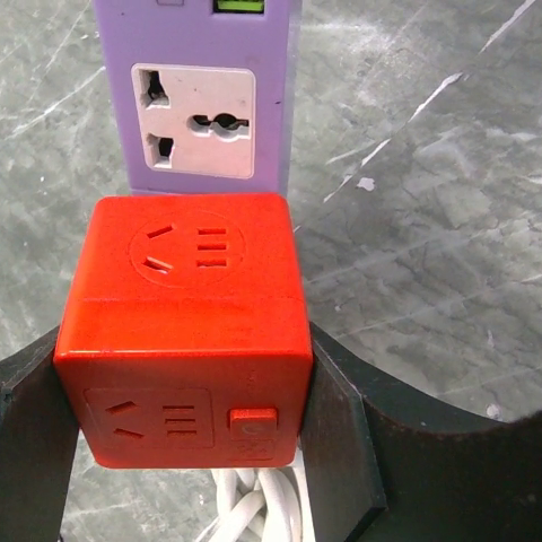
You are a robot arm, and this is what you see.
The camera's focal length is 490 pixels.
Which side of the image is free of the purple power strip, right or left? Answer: Right.
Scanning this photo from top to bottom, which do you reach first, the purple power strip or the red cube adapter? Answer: The purple power strip.
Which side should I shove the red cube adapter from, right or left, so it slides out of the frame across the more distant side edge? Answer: Left.
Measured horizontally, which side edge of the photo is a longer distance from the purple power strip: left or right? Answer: Right.
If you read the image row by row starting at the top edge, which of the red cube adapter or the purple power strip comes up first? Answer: The purple power strip.
